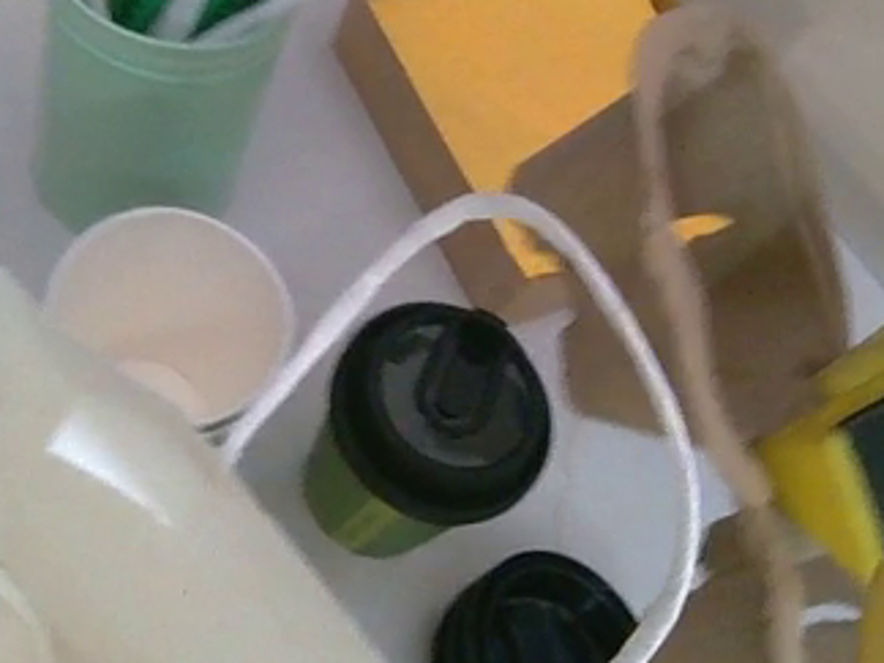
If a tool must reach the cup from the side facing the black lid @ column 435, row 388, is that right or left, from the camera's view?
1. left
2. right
2. right

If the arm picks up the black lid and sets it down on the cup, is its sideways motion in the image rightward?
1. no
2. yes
1. no

